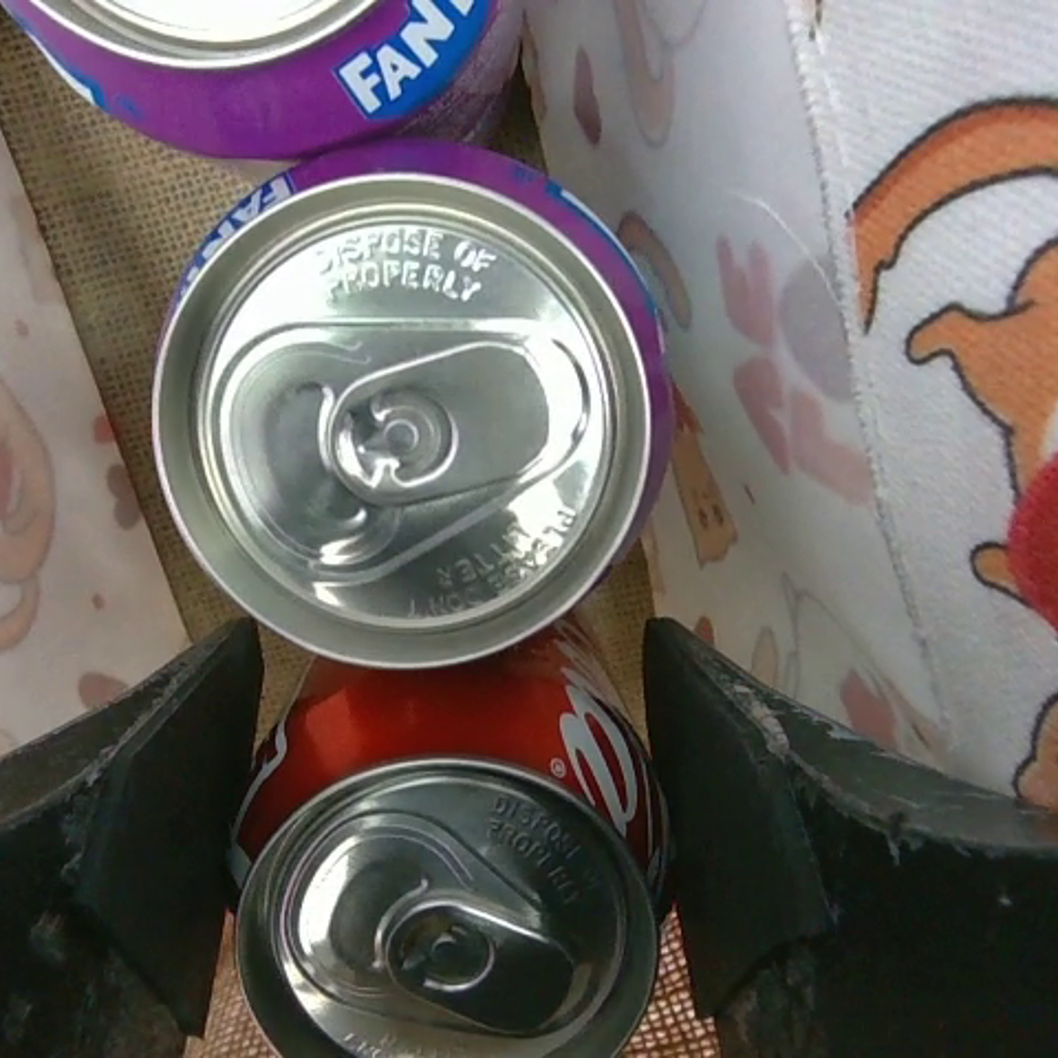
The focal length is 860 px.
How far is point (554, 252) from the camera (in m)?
0.090
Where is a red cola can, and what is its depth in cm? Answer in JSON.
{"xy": [448, 843], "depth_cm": 10.0}
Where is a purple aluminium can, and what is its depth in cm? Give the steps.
Location: (415, 391)
Edge pixels: (413, 142), (413, 666)
Size in pixels = 666 - 142 = 524 px
True size ~ 5.9 cm
Depth = focal length * true size / size in pixels = 860 * 5.9 / 524 = 9.7 cm
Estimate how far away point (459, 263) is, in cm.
9.1
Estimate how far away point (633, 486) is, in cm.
9.5
